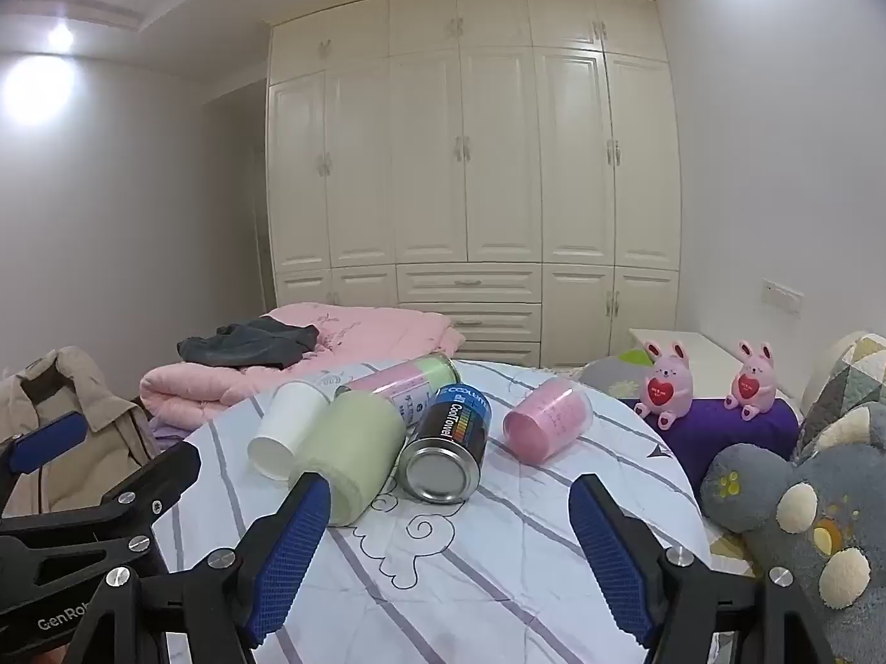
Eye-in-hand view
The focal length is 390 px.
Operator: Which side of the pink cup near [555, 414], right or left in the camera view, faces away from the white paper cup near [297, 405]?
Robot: Right
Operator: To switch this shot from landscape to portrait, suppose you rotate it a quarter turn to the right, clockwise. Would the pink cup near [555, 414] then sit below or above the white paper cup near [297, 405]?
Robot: Below
